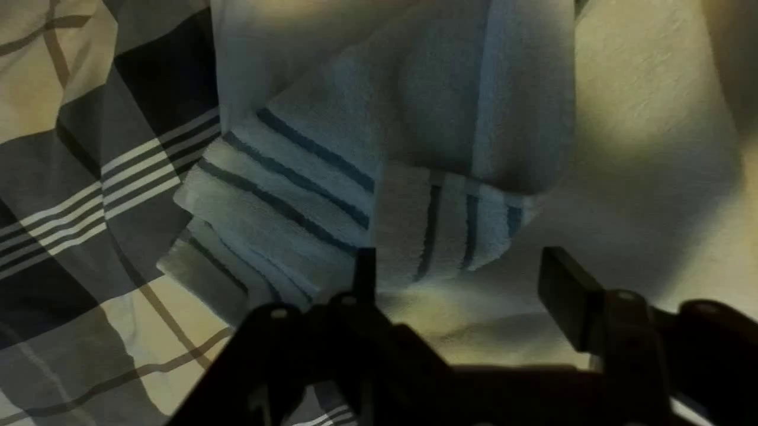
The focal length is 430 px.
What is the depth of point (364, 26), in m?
0.239
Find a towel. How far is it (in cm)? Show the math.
Position in the image: (395, 157)
Opposite edges: (344, 31), (397, 290)
Size in the image = √((397 − 344)² + (290 − 31)²) = 264 px
Actual size ≈ 14.7 cm
Depth = focal length × actual size ÷ size in the image = 430 × 14.7 ÷ 264 = 23.9 cm
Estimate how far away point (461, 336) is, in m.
0.275
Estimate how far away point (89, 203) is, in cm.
33.9
